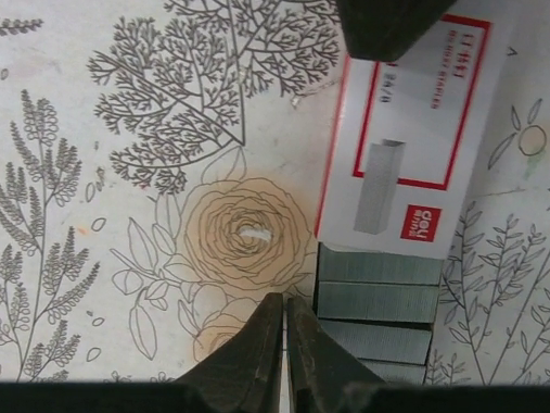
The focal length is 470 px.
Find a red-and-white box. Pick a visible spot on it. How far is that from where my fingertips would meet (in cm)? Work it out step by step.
Where the fingertips would meet: at (283, 304), depth ~ 14.9 cm
Red-and-white box: at (414, 100), depth ~ 12.0 cm
Ahead = object depth - fingertip depth = 12.0 - 14.9 = -2.9 cm
Right of the fingertips ~ 3.4 cm
Down from the fingertips ~ -5.6 cm
Total distance = sqrt(ahead**2 + right**2 + down**2) = sqrt((-2.9)**2 + 3.4**2 + (-5.6)**2) = 7.2 cm
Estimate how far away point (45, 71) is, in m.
0.131
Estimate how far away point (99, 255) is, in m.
0.149
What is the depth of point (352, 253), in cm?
14.1
